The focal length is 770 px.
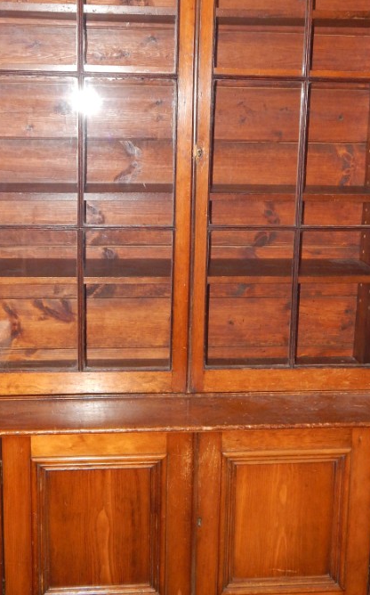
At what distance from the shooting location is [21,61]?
2.30m

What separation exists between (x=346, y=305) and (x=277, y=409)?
531mm

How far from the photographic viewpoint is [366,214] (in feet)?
8.01

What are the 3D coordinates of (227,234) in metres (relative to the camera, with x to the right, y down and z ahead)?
(0.14, -0.21, 2.52)

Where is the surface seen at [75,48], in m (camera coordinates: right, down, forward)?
(-0.33, -0.75, 2.32)

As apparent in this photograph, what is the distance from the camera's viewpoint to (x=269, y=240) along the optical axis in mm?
2524

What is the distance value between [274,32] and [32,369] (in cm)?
126

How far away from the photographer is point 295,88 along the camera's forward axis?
242cm

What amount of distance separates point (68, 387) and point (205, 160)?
76cm

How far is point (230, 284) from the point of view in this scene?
8.27ft

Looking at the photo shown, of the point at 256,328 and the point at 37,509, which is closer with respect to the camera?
the point at 37,509

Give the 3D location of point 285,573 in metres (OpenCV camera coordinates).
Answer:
(0.30, 0.81, 2.28)

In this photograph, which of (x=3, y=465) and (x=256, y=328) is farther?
(x=256, y=328)

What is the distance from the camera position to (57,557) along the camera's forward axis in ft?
7.26

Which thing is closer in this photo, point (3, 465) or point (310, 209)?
point (3, 465)

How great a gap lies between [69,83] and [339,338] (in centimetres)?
119

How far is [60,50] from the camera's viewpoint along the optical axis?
2.31 m

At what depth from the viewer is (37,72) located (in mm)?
2064

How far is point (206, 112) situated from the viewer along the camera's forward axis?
6.92 feet

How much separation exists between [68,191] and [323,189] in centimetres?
79

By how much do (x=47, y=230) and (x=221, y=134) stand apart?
25.3 inches
